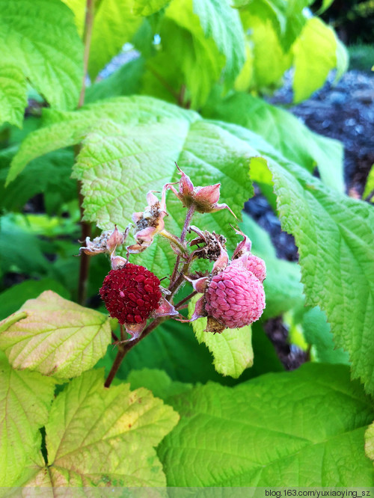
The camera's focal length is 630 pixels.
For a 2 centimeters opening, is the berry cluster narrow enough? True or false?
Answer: False
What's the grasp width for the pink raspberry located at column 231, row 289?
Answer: 2.0 centimeters
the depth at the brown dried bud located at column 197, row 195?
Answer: 16.3 centimeters
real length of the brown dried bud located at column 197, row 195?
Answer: 2.0 centimeters
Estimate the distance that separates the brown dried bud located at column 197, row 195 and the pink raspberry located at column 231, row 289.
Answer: 2.7 centimeters
